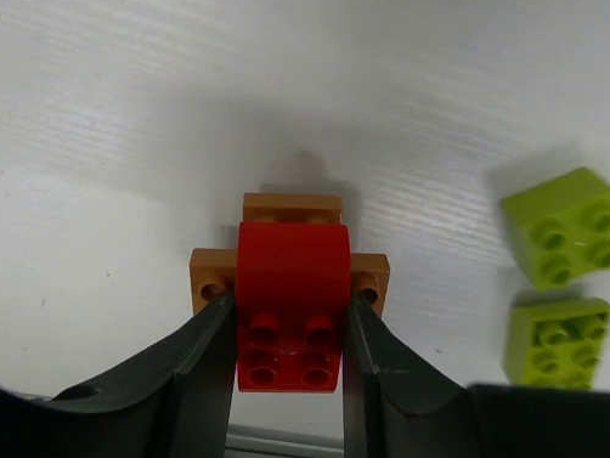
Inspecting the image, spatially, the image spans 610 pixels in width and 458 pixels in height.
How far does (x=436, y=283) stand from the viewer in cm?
19.2

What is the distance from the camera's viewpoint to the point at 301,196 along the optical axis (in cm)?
15.5

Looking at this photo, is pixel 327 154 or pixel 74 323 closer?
pixel 327 154

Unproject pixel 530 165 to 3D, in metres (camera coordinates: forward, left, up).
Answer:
(0.167, -0.079, 0.022)

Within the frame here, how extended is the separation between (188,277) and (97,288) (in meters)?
0.037

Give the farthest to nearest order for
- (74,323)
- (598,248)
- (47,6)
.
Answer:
1. (74,323)
2. (598,248)
3. (47,6)

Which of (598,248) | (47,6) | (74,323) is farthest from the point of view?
(74,323)

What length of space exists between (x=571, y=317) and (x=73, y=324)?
0.202 metres

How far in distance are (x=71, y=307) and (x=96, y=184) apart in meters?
0.059

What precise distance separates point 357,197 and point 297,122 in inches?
1.37

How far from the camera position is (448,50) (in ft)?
0.481

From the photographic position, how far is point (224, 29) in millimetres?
141

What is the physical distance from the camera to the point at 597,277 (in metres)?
0.194

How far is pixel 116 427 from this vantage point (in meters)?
0.055

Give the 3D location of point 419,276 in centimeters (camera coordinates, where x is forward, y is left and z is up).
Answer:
(19.0, -4.6, -1.9)

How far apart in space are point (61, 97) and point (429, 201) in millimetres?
127

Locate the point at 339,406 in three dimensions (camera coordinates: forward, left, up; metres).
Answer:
(0.229, -0.017, -0.087)

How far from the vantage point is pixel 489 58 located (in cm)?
14.8

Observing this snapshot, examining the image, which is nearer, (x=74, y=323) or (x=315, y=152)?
(x=315, y=152)

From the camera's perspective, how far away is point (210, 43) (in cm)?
14.3

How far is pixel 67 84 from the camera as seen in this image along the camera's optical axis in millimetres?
147

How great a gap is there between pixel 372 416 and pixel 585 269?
13.2cm

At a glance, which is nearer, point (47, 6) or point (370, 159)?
point (47, 6)
